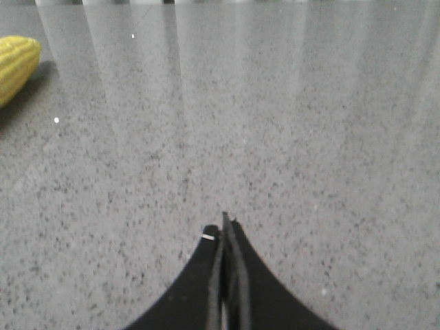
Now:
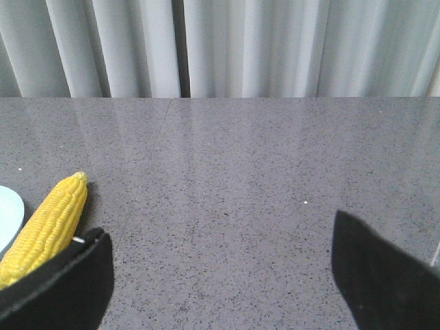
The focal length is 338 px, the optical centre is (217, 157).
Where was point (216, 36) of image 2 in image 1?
out of view
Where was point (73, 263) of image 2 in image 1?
on the gripper
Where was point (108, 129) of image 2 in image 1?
[75, 25]
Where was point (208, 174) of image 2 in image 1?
[193, 55]
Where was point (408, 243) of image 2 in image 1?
out of view
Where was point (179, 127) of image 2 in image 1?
[161, 23]
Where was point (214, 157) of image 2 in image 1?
[201, 43]
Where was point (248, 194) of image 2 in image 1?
[243, 68]
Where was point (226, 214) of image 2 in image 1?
[215, 83]
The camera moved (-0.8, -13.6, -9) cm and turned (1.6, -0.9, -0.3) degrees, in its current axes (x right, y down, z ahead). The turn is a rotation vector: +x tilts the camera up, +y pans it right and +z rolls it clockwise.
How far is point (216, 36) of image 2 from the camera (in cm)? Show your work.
Same point in image 1: out of view, so can't triangulate
Depth ≈ 67.6 cm
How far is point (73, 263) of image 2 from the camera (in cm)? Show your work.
Same point in image 1: it moves with the camera, so can't triangulate
Depth ≈ 8.9 cm
